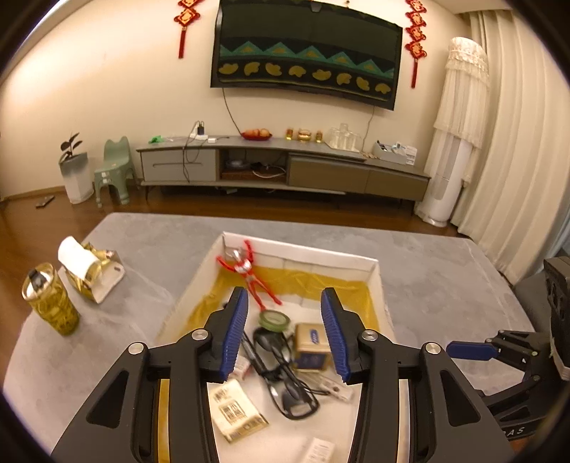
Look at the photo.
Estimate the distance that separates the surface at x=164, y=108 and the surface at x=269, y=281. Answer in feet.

5.8 ft.

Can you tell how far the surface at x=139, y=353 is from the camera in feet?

0.2 ft.

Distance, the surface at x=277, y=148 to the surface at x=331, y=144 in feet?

1.5 ft.

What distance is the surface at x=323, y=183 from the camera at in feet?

4.8 ft.

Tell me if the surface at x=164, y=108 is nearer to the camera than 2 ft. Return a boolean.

False

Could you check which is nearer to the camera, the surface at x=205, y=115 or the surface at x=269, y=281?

The surface at x=269, y=281.

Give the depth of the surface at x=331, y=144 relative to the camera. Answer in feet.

5.0 ft.

